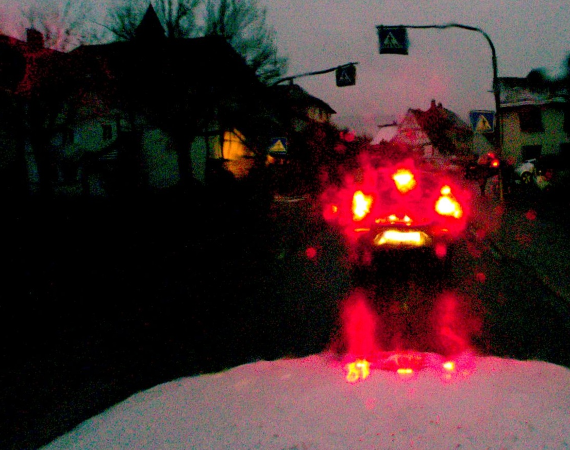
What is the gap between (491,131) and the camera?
15689 mm

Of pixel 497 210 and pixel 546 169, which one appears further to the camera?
pixel 546 169

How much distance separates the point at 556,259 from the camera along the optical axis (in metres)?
7.01

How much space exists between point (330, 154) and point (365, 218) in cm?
2693

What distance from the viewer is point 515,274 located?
6.63m

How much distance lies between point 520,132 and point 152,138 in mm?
27610

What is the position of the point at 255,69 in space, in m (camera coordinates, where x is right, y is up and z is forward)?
(-0.94, 5.22, 17.12)

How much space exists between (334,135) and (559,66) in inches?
876

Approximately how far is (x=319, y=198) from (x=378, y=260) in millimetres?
17299

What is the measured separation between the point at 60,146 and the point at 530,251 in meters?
32.3

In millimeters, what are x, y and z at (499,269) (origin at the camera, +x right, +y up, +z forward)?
(3097, -661, 6890)

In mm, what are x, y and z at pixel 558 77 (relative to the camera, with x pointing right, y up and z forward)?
(23260, 12234, 38189)

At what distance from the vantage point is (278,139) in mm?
26195

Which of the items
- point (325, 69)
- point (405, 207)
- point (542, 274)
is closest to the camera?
point (542, 274)

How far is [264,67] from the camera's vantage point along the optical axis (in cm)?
1711

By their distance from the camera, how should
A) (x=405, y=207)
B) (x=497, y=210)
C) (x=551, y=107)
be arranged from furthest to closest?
(x=551, y=107) > (x=497, y=210) > (x=405, y=207)

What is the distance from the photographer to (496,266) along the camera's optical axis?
7.05 m

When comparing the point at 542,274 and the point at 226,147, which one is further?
the point at 226,147

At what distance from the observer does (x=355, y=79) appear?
23.4m

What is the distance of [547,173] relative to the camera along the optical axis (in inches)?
762

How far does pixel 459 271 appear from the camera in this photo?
692 cm

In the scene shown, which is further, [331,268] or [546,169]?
[546,169]

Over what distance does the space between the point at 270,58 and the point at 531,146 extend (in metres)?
29.2
